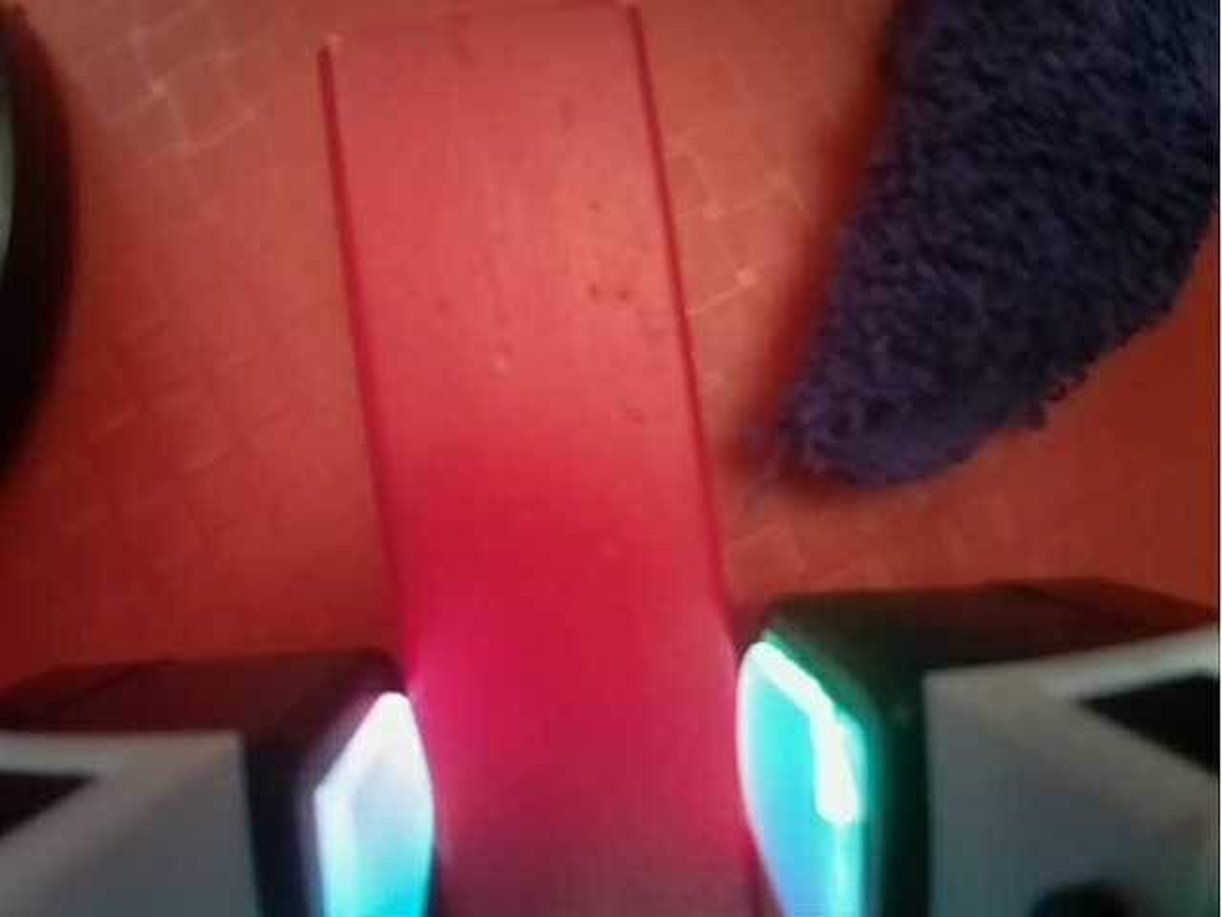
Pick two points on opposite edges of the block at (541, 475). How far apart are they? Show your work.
Actual span ≈ 3.2 cm
Endpoints: (380, 499), (702, 453)
Apparent span = √((702 − 380)² + (499 − 453)²) = 325 px
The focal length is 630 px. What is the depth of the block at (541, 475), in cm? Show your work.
Distance from the camera = focal length × actual span / apparent span = 630 × 3.2 / 325 = 6.2 cm
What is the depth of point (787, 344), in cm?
6.8
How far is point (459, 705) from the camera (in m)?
0.062
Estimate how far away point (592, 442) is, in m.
0.062
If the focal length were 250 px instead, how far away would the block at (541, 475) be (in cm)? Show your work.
Distance from the camera = focal length × actual span / apparent span = 250 × 3.2 / 325 = 2.5 cm
